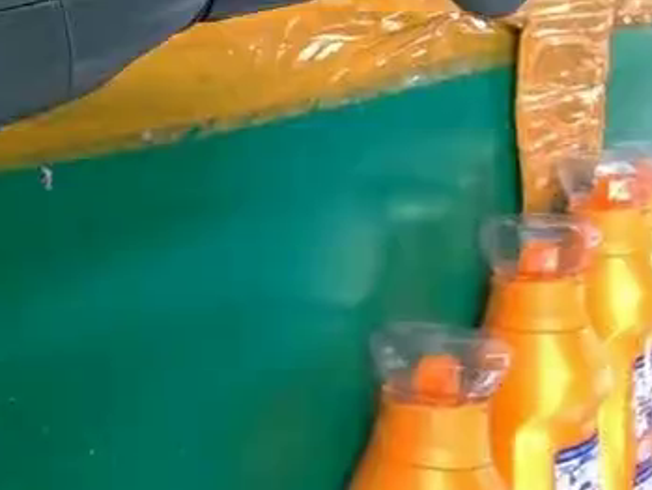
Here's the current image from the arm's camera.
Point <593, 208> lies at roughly 50.2 centimeters from the camera.
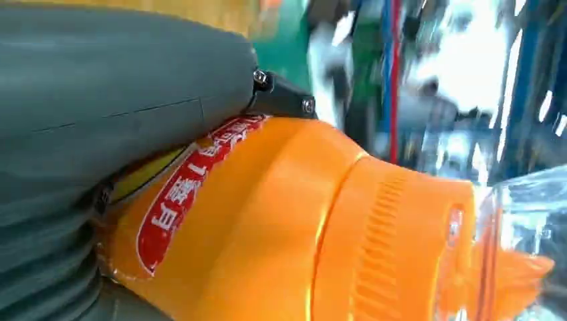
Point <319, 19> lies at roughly 79.6 centimeters from the camera.
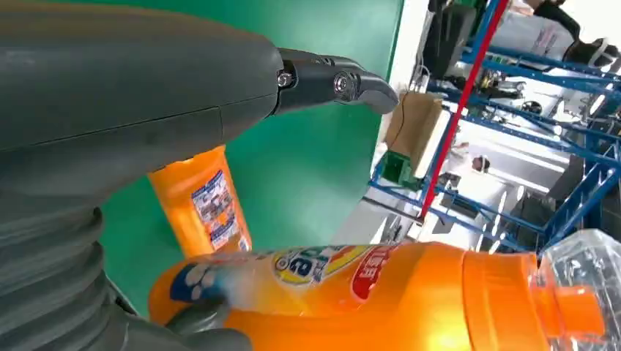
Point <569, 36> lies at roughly 197.6 centimeters from the camera.
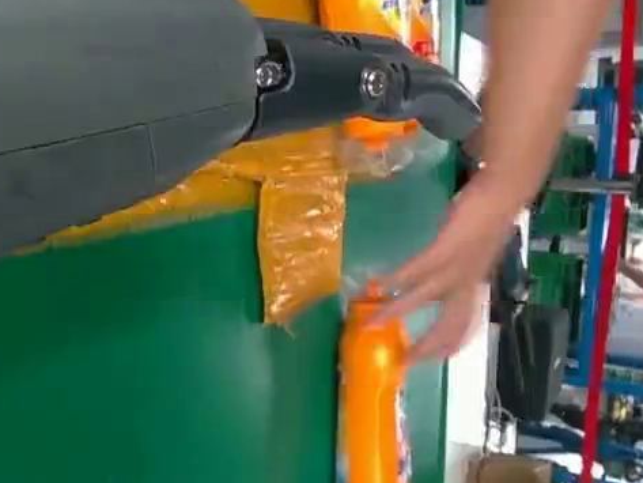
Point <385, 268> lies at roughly 66.6 centimeters from the camera.
